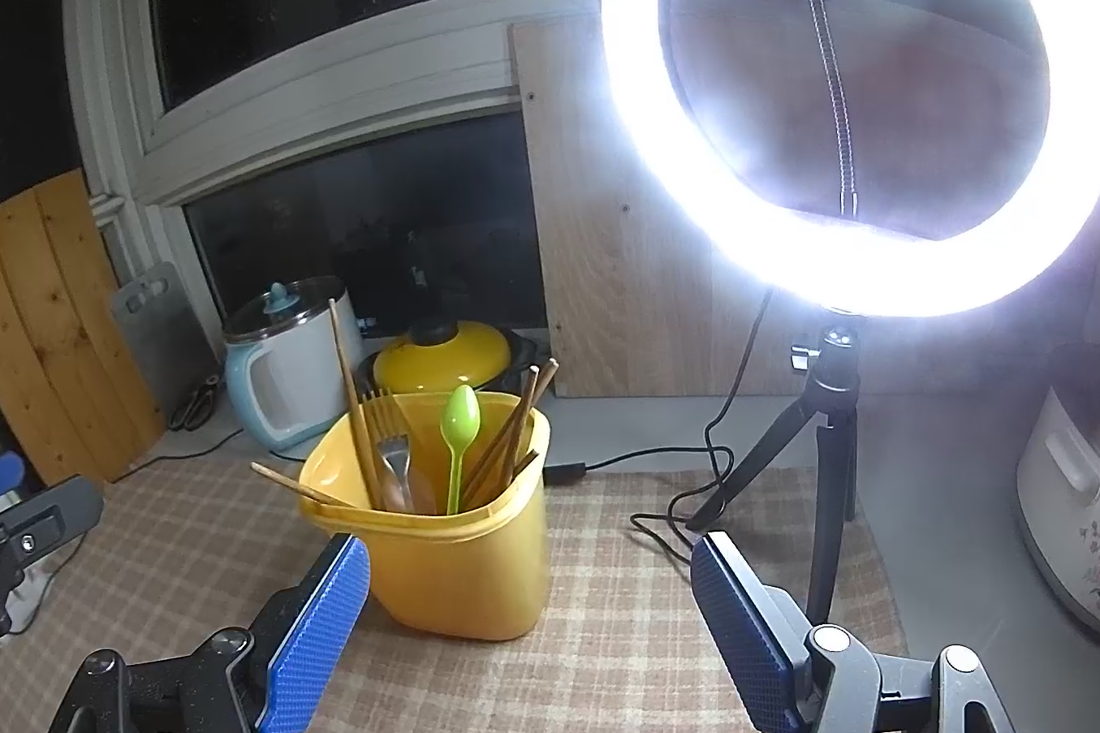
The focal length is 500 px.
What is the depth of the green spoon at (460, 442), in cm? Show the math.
Real span ≈ 7.0 cm
Opposite edges: (460, 385), (460, 493)
Span in the image = 493 − 385 = 108 px
Depth = focal length × real span ÷ span in the image = 500 × 7.0 ÷ 108 = 32.4 cm
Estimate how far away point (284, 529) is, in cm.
43.2
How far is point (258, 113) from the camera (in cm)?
47.4
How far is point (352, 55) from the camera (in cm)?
42.7
